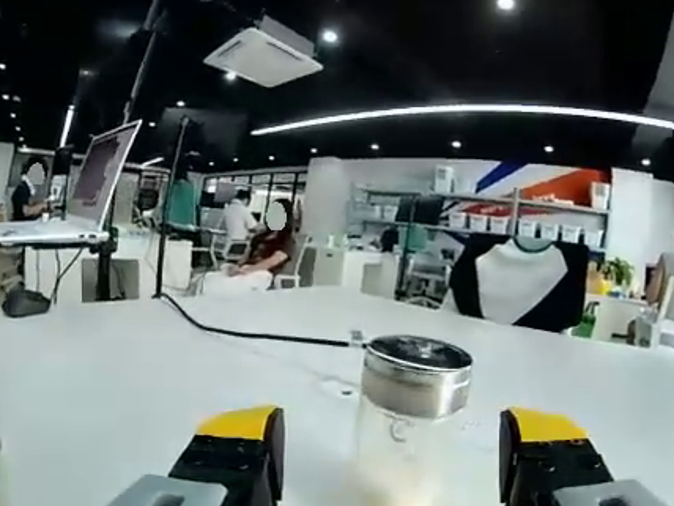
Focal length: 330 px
Question: Please give distance of the surface at (x=566, y=11) from the surface at (x=551, y=93).
Answer: 1.45 m

Question: The surface at (x=429, y=492) vs the surface at (x=418, y=37), which is nearer the lens?
Answer: the surface at (x=429, y=492)

Question: Determine whether the surface at (x=534, y=159) is positioned farther from the camera than the surface at (x=566, y=11).
Answer: yes

Question: Of the two, the surface at (x=362, y=484) and the surface at (x=551, y=93), which is closest to the camera?
Answer: the surface at (x=362, y=484)

Question: Estimate the distance between the camera and the surface at (x=495, y=161).
Answer: 4.69 m

